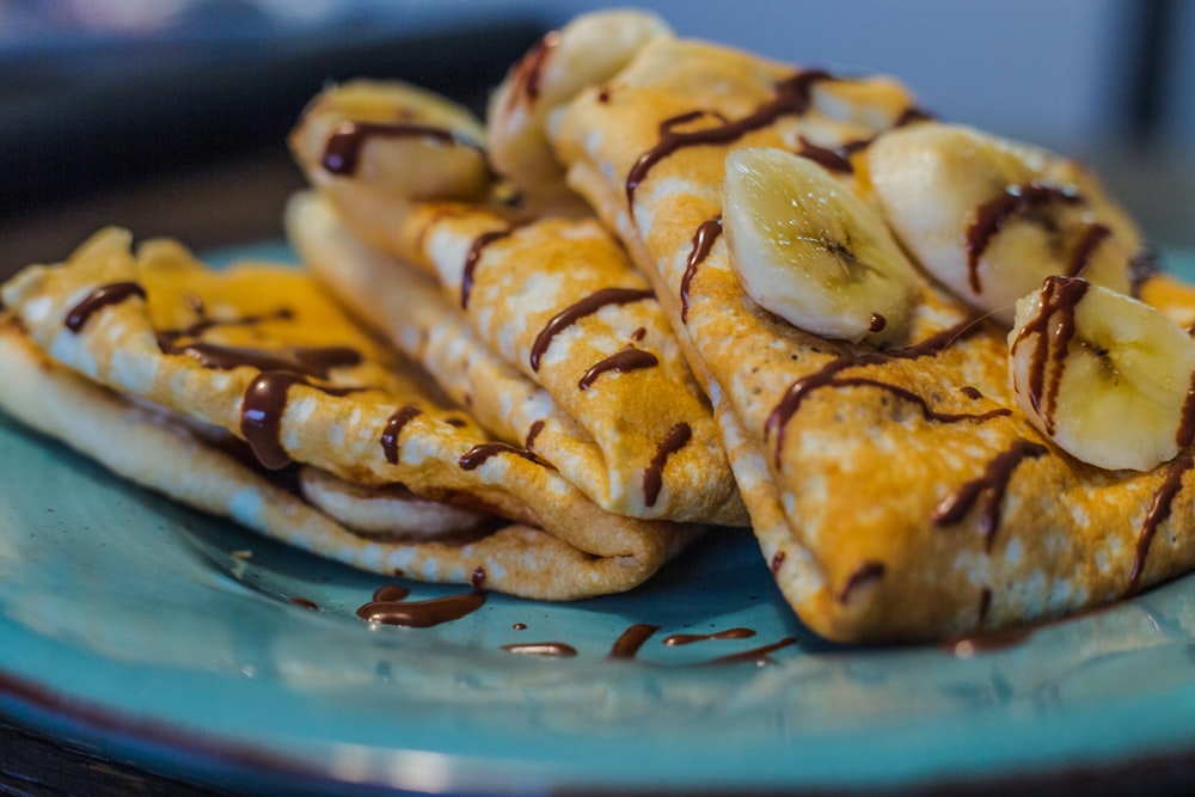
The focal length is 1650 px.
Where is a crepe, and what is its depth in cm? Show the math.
Pixel: (509, 311)
Edges: (301, 121), (742, 522)
Apparent span = sqrt((742 - 301)**2 + (522 - 121)**2) = 596 px
True span ~ 8.8 cm
Distance = focal length * true span / apparent span = 1650 * 8.8 / 596 = 24.4 cm
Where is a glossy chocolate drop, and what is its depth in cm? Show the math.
Pixel: (423, 611)
Edges: (357, 615), (484, 604)
Apparent span = sqrt((484 - 357)**2 + (615 - 604)**2) = 127 px
True span ~ 1.7 cm
Distance = focal length * true span / apparent span = 1650 * 1.7 / 127 = 22.1 cm
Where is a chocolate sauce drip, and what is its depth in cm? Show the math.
Pixel: (871, 360)
Edges: (768, 415), (979, 326)
Apparent span = sqrt((979 - 768)**2 + (415 - 326)**2) = 229 px
True span ~ 2.8 cm
Distance = focal length * true span / apparent span = 1650 * 2.8 / 229 = 20.2 cm
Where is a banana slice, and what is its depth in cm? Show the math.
Pixel: (997, 214)
Edges: (868, 166), (1128, 262)
Apparent span = sqrt((1128 - 868)**2 + (262 - 166)**2) = 277 px
True span ~ 4.0 cm
Distance = focal length * true span / apparent span = 1650 * 4.0 / 277 = 23.8 cm
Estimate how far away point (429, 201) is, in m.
0.271
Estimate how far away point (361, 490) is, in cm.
23.6
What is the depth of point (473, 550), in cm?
22.6
